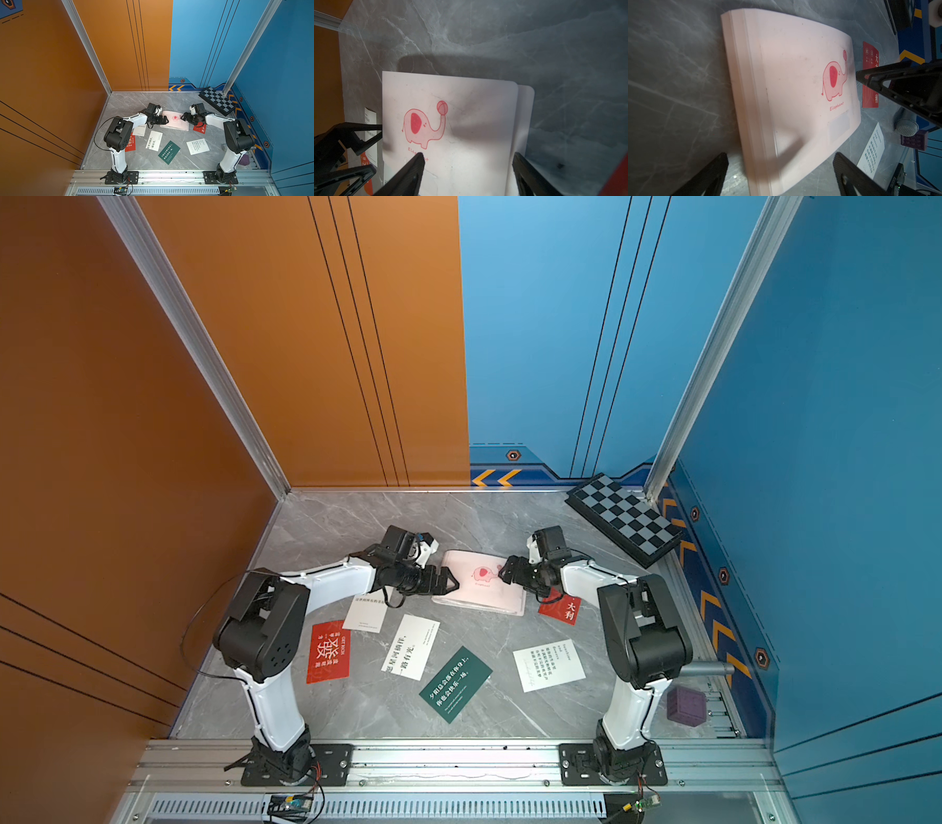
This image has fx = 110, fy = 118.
For the fingers to line up with the photo album at 797,76, the hand should shift 1.5 cm right.
From where the picture was taken, the photo album at 797,76 is about 10.4 cm away.
In the camera picture, the vertical way to aim at the photo album at 797,76 is up.
